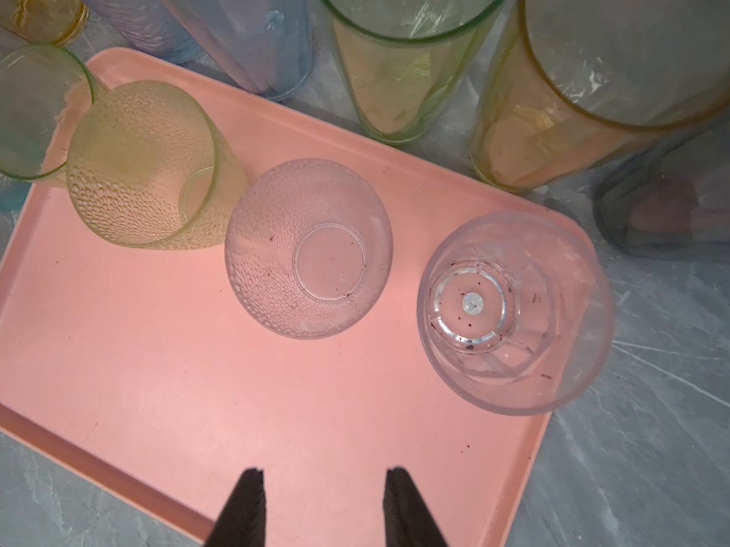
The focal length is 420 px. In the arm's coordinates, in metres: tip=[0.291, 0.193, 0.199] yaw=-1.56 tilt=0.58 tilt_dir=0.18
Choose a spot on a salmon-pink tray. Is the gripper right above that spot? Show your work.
Salmon-pink tray: at (120, 363)
Going straight down, the gripper lands at: (366, 370)
Gap right in the image: about -0.175 m
Gap up in the image: about 0.001 m
Image right, in the arm's axes = (cos(yaw), sin(yaw)) = (cos(-1.56), sin(-1.56)) = (0.011, -1.000)
Image up, in the arm's axes = (-sin(yaw), cos(yaw)) = (1.000, 0.011)
Move = gap right * image right + gap up * image up = -0.175 * (0.011, -1.000) + 0.001 * (1.000, 0.011) = (-0.001, 0.175) m
Target = tip + move = (0.291, 0.193) + (-0.001, 0.175) = (0.290, 0.368) m
Length of the move = sqrt((-0.001)^2 + 0.175^2) = 0.175 m
Lined up (within 0.02 m)? 0.175 >= 0.02, so no
